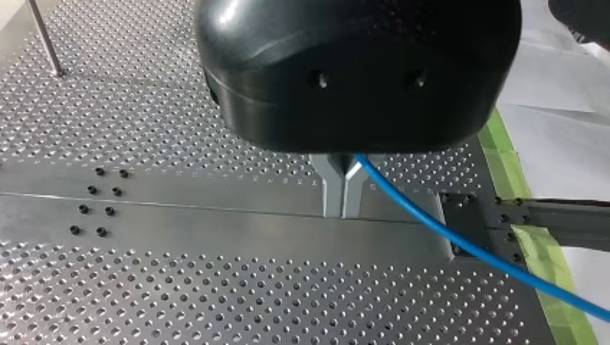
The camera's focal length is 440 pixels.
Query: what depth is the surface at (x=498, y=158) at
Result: That's 65.4 centimeters.
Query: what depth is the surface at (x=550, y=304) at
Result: That's 50.7 centimeters.
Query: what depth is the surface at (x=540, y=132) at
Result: That's 70.3 centimeters.
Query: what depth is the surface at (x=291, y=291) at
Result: That's 48.5 centimeters.
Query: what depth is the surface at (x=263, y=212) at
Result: That's 55.0 centimeters.
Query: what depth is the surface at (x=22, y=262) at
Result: That's 47.5 centimeters.
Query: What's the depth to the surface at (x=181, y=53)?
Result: It's about 74.2 centimeters away.
